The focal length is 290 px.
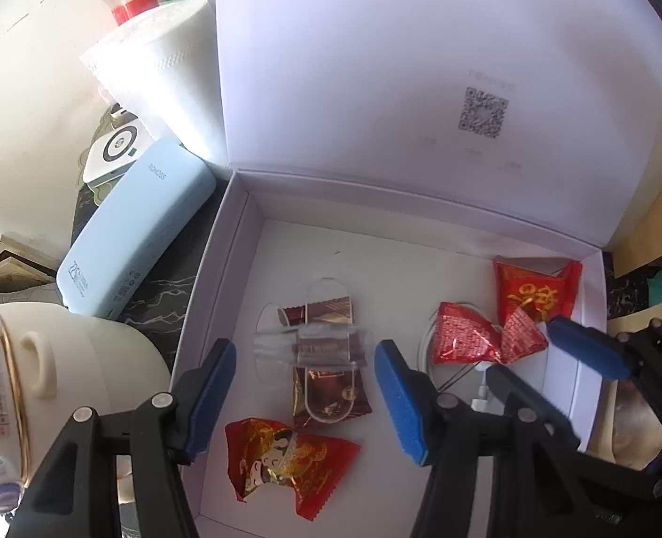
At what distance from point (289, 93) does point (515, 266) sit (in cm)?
15.7

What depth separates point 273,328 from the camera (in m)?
0.161

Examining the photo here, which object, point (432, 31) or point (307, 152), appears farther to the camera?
point (307, 152)

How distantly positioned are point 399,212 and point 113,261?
179 mm

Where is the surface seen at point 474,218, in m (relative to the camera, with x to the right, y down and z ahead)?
(0.071, -0.024, 0.128)

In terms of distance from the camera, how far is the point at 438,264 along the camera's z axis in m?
0.169

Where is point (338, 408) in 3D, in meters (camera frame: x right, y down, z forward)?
(0.005, 0.074, 0.140)

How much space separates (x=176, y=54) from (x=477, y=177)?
0.461 feet

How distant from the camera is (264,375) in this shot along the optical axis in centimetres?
15.4

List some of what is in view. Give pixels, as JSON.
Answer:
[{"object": "clear clip", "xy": [311, 346]}]

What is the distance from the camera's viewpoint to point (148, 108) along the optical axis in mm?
147

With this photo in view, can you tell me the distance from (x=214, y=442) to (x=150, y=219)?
0.482 feet

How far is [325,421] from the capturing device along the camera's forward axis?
0.138m

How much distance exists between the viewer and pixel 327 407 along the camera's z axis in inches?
5.50

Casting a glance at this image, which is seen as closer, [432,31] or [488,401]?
[432,31]

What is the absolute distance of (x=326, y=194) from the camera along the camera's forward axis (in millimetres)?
138

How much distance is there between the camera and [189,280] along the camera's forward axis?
0.575ft

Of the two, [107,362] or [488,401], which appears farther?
[488,401]
